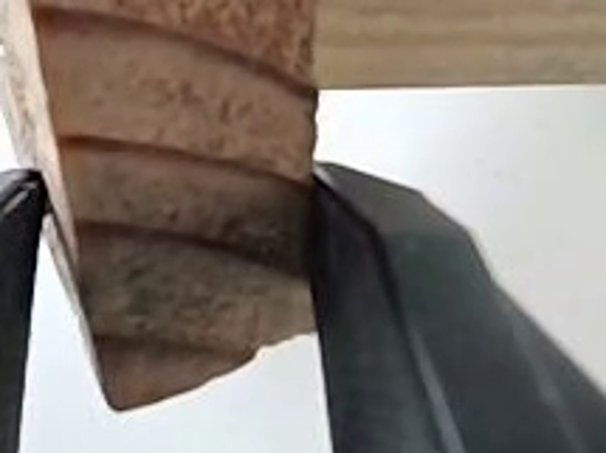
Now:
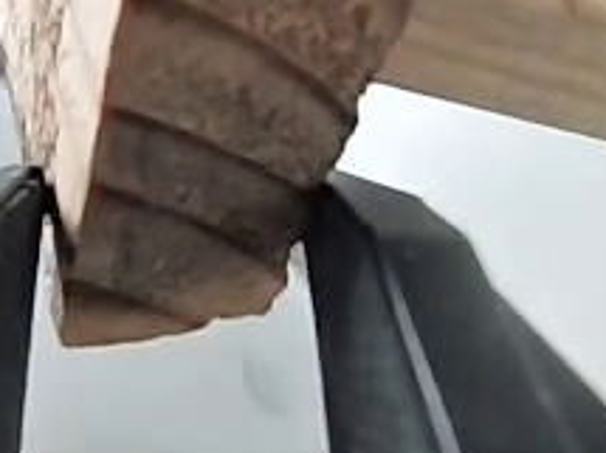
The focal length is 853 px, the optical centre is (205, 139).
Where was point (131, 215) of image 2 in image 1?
moved
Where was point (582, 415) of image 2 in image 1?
on the gripper
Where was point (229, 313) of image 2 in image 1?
on the gripper
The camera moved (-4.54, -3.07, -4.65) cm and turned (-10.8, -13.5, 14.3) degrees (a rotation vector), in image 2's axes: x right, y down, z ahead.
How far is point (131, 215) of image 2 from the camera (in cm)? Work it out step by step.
Same point in image 1: it moved, so can't triangulate
Estimated depth: about 9.1 cm
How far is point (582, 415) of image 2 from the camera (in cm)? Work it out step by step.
Same point in image 1: it moves with the camera, so can't triangulate
Estimated depth: about 6.2 cm
